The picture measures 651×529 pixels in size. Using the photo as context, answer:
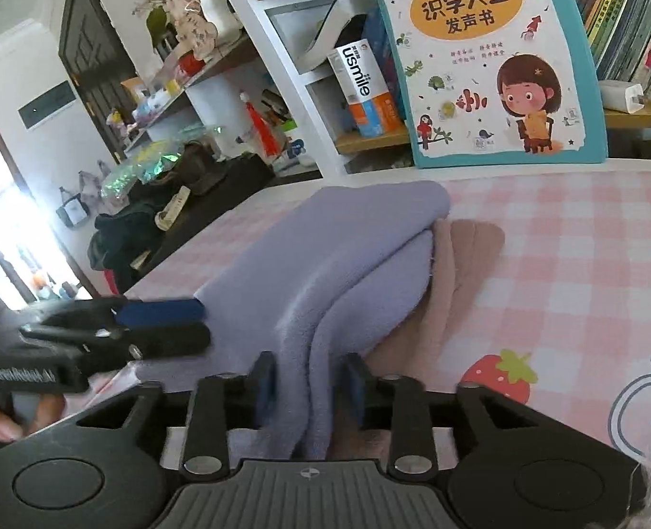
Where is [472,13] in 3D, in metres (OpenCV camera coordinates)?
(0.167, -0.279, 0.299)

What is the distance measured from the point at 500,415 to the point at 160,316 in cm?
16.3

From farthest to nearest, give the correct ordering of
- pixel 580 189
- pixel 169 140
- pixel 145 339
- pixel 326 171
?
pixel 169 140
pixel 326 171
pixel 580 189
pixel 145 339

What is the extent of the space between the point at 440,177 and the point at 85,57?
2369mm

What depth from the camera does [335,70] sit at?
1.540ft

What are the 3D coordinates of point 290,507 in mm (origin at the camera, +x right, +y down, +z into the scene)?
(-5, 37, 45)

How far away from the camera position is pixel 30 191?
1.890 metres

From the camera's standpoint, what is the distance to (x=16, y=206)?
184.0cm

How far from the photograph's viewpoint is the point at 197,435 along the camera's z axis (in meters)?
0.063

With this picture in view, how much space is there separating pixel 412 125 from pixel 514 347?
1.107ft

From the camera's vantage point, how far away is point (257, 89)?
93.2cm

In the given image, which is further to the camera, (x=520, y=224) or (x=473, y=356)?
(x=520, y=224)

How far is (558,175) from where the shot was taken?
0.281 meters

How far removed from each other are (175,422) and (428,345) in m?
0.134

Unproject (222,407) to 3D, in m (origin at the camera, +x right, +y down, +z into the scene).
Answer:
(-0.023, 0.033, 0.075)

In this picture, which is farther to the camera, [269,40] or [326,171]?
[326,171]

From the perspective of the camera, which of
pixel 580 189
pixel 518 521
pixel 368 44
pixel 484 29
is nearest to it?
pixel 518 521

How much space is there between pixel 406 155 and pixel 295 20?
319mm

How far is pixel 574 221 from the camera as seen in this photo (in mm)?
221

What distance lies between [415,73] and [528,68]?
146 millimetres

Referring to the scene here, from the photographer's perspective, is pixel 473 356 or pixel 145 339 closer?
pixel 145 339

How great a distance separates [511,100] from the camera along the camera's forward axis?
0.314 metres

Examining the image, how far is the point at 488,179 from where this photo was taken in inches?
13.16
